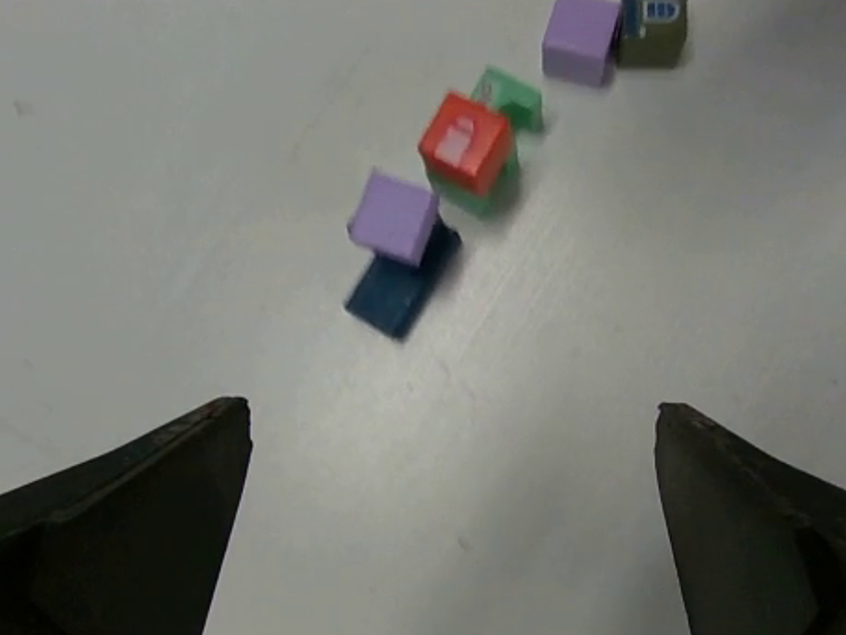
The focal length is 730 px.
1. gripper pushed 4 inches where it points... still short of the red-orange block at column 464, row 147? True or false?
true
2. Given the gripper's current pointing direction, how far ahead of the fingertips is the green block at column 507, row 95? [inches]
~8.5 inches
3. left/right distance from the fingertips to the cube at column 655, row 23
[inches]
right: 3.4 inches
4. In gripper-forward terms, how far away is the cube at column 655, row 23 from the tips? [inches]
~9.5 inches
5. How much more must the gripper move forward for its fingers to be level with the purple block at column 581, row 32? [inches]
~9.5 inches
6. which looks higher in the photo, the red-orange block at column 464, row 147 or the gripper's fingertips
the red-orange block at column 464, row 147
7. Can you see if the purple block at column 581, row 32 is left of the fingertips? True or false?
false
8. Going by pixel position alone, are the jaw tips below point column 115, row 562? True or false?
false
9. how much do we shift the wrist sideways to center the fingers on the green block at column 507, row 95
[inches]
right: 0.8 inches
